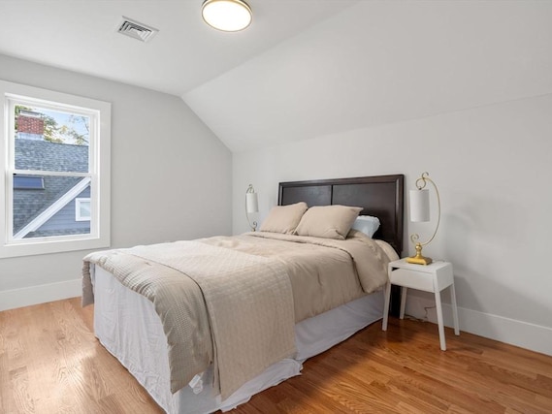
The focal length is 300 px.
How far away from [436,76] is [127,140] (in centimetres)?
350

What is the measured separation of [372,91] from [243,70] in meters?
1.42

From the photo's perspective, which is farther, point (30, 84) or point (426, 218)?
point (30, 84)

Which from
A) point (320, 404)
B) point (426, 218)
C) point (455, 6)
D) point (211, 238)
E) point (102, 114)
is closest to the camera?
point (320, 404)

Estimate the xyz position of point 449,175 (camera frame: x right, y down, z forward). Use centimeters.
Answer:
(152, -28, 260)

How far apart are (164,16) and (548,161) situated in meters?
3.10

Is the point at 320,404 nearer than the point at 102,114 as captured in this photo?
Yes

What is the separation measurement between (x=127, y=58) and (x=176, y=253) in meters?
2.24

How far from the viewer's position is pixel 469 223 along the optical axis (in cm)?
250

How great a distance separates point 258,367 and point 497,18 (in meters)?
2.61

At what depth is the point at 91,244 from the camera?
3.53 metres

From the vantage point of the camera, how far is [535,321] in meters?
2.21

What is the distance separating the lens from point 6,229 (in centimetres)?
308

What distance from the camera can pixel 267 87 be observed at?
3375mm

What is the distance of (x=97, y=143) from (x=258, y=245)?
253cm

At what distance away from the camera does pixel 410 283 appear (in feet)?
7.61

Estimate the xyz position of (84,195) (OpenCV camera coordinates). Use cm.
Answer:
(-231, -14, 359)

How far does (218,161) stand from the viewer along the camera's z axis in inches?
187

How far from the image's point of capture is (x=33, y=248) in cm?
316

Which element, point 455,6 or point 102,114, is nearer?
point 455,6

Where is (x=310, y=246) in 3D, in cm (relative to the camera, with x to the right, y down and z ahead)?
(29, 34, 250)

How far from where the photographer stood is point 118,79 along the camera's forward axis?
3595mm

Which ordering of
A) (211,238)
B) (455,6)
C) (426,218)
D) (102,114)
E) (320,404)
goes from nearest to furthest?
1. (320,404)
2. (455,6)
3. (426,218)
4. (211,238)
5. (102,114)
